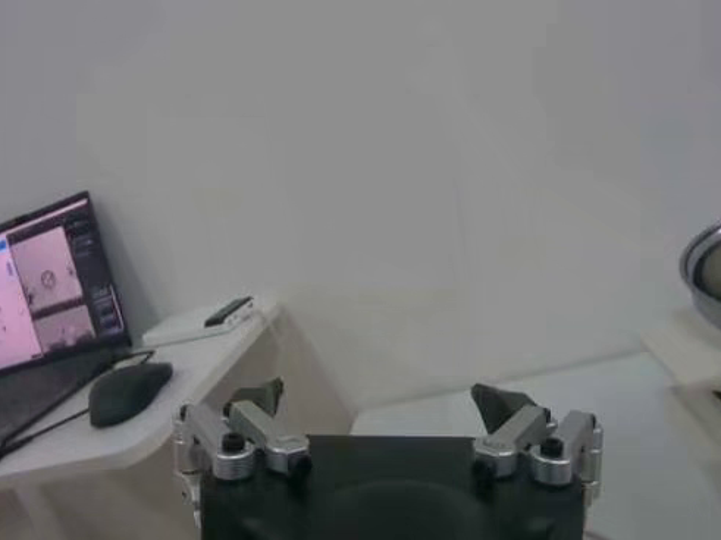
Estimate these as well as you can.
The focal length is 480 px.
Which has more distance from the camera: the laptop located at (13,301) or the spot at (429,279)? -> laptop located at (13,301)
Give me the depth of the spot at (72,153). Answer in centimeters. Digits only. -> 73.3
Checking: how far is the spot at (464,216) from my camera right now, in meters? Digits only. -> 0.638
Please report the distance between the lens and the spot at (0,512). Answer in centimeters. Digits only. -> 88.9
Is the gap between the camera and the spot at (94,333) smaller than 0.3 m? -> no
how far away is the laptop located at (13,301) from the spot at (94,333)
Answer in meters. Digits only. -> 0.162
